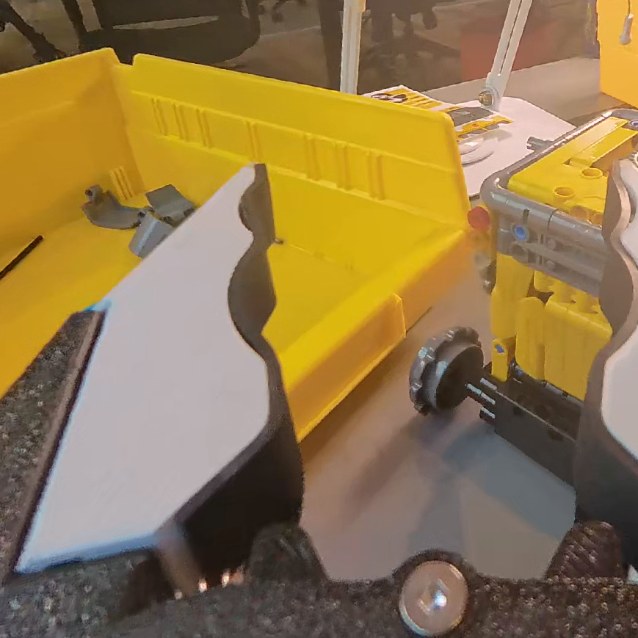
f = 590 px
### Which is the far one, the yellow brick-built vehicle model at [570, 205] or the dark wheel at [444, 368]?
The dark wheel.

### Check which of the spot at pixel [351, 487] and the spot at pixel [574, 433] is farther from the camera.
The spot at pixel [351, 487].

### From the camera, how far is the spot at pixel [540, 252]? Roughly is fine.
Approx. 7 inches.

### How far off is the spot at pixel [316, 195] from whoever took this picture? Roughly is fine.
Approx. 13 inches.

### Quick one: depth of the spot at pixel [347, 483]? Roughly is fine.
Approx. 10 inches.

